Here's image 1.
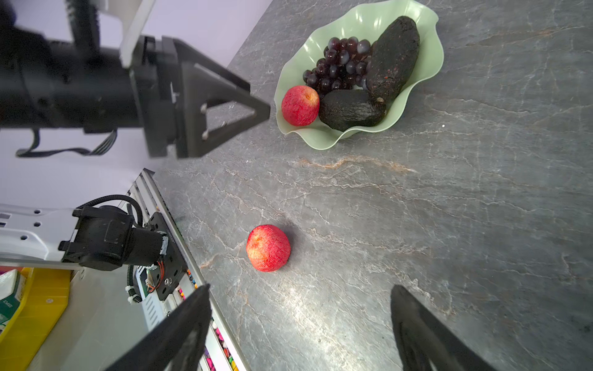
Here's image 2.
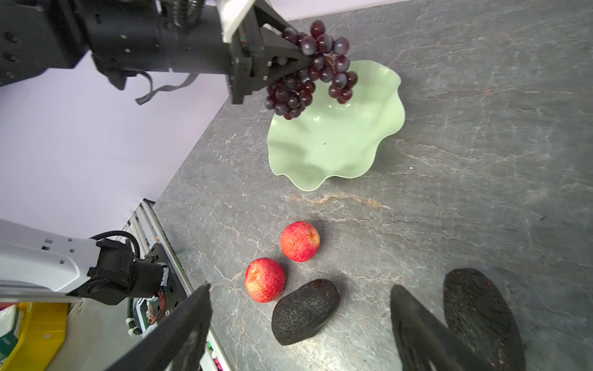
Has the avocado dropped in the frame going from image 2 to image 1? no
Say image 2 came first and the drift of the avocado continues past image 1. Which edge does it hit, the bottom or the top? the top
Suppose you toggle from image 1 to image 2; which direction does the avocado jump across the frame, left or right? left
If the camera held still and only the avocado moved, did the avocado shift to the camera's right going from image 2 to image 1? yes
